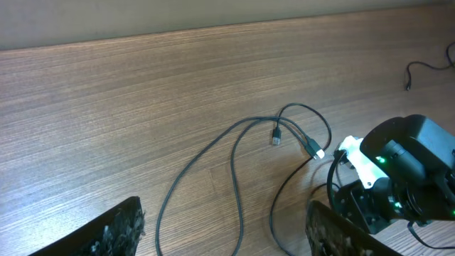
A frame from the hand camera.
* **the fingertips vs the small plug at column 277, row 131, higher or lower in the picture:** lower
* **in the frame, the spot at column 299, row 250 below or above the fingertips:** below
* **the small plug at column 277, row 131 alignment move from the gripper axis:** right 9.4 cm / down 12.5 cm
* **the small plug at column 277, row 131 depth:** 43.5 cm
